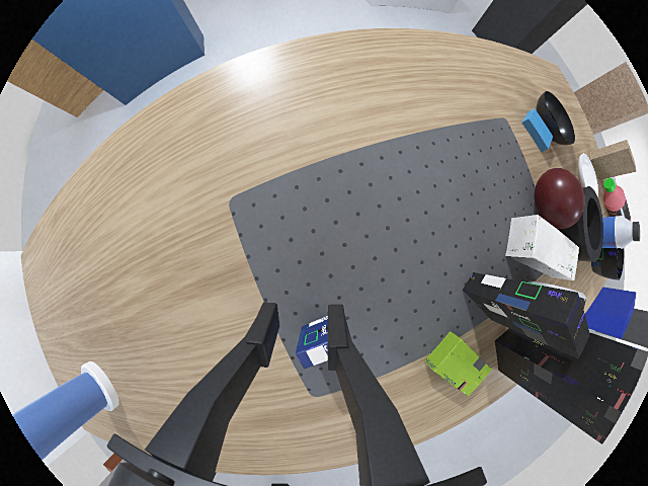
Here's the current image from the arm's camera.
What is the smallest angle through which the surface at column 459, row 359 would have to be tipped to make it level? ~0°.
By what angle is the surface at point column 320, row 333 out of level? ~90°.
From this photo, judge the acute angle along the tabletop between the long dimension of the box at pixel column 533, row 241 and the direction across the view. ~16°.
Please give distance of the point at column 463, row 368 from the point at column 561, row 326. ~11.8 centimeters.
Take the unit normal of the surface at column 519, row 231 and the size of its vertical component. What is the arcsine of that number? ~0°.
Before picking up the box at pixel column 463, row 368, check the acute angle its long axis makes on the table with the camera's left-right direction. ~41°.
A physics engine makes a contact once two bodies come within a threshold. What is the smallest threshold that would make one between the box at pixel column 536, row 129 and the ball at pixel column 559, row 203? ~5.0 centimeters.
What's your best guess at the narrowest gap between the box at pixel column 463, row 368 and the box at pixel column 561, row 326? ~3.9 centimeters.
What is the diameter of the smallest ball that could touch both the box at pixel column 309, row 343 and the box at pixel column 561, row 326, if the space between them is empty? ~12.7 centimeters.
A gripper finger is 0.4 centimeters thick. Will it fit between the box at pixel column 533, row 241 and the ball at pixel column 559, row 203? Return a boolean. True
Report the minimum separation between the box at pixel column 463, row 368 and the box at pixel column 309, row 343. ~9.9 centimeters.
